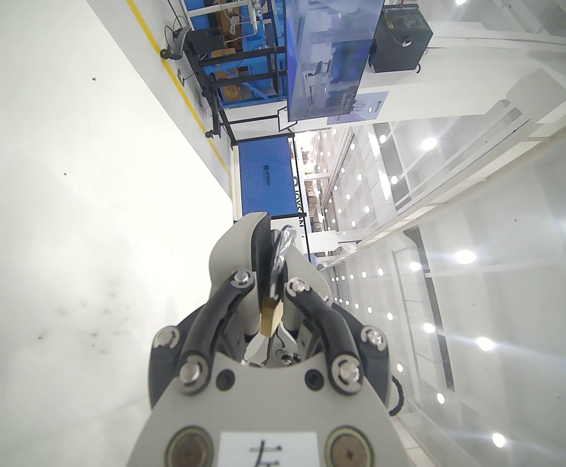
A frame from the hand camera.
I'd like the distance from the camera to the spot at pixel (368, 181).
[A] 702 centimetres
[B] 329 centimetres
A
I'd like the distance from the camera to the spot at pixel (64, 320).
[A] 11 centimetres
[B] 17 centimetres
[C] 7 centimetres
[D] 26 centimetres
B
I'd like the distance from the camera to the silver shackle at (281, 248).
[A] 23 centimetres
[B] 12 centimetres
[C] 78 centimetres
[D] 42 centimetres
B
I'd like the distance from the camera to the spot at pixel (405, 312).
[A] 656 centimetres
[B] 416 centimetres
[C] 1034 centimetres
A
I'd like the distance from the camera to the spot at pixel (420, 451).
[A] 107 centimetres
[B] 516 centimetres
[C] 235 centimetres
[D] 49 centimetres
B
